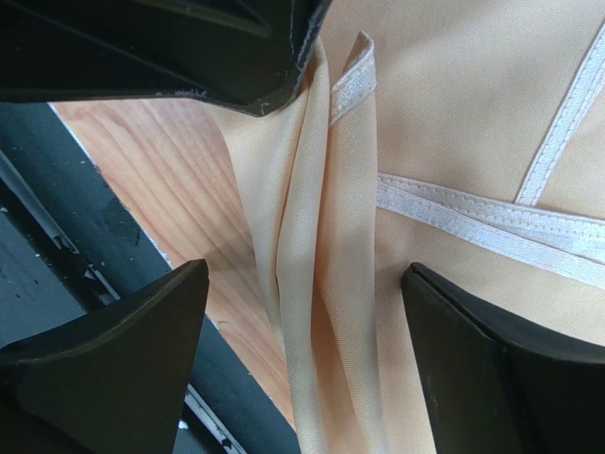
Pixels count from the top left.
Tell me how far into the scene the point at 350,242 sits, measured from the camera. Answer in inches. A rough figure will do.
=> Roughly 5 in from the viewpoint.
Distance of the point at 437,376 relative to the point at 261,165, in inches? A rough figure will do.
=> About 3 in.
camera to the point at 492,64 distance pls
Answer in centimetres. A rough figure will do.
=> 13 cm from the camera.
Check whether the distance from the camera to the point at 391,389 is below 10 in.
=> Yep
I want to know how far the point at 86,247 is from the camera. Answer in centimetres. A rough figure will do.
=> Looks like 17 cm.
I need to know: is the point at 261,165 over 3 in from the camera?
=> Yep
